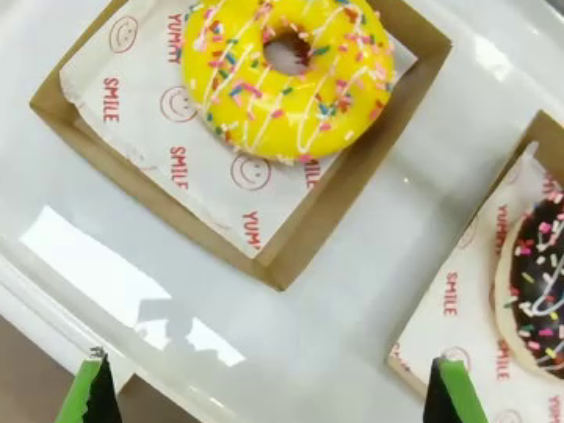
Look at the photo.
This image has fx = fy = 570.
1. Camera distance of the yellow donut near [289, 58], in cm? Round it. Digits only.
25
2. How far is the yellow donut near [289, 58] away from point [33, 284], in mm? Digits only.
149
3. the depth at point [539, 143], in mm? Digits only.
264
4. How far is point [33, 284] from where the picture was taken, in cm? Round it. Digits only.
22
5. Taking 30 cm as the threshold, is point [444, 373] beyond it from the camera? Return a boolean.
false
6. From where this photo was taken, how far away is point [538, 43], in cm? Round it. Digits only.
30
